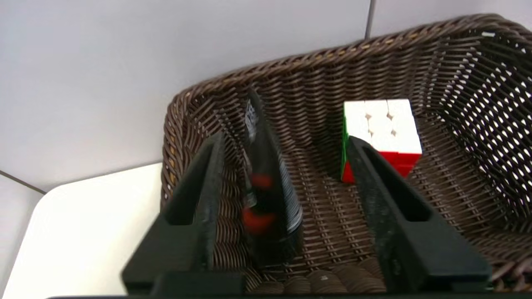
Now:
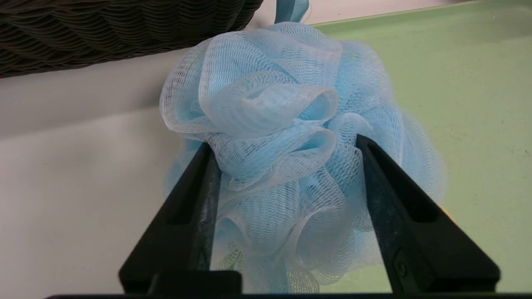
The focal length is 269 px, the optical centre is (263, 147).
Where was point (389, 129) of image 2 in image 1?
out of view
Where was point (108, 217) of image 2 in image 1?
out of view
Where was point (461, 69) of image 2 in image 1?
out of view
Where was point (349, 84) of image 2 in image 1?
out of view
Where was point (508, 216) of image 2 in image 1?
out of view
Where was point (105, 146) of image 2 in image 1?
out of view
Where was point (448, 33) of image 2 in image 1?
out of view
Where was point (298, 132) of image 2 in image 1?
out of view
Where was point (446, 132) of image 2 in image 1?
out of view
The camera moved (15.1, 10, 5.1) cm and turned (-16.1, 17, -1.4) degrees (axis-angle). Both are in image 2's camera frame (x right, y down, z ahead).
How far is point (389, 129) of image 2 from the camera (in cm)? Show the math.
In image 1: out of view, so can't triangulate
Depth ~ 12.6 cm
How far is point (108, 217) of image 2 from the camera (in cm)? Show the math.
In image 1: out of view, so can't triangulate
Depth ~ 18.2 cm
